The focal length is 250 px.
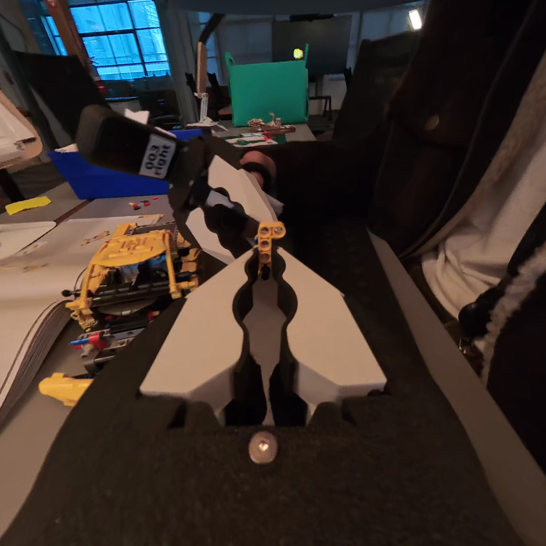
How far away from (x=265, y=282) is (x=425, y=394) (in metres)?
0.24

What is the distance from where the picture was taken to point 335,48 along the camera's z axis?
491.9 cm

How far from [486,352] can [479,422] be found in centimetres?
5.7

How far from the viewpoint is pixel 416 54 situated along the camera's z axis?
25.7 cm

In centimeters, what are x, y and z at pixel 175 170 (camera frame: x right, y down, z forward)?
(-10.2, -10.7, 25.9)

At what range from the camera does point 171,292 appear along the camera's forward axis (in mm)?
230

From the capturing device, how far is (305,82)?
1.22 m

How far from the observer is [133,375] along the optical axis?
66mm

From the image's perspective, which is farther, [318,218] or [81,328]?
[318,218]

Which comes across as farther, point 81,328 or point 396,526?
point 81,328

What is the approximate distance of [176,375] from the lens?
2.63 inches

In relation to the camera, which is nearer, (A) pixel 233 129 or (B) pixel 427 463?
(B) pixel 427 463

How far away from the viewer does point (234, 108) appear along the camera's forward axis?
4.298 feet

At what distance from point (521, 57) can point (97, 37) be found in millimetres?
7216

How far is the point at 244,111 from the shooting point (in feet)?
4.29

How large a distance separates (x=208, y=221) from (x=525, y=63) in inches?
10.13

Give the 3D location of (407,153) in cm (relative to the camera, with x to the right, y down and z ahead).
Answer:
(15.2, -13.6, 28.6)

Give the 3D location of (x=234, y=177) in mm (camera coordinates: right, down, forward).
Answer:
(-31, -76, 197)

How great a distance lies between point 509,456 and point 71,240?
57.0cm

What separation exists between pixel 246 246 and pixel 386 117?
25.4 centimetres

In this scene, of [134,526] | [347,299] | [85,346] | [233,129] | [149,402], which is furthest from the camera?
[233,129]

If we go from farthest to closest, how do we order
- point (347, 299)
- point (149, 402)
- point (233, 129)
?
point (233, 129) → point (347, 299) → point (149, 402)

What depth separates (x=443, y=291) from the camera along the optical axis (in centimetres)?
28.1
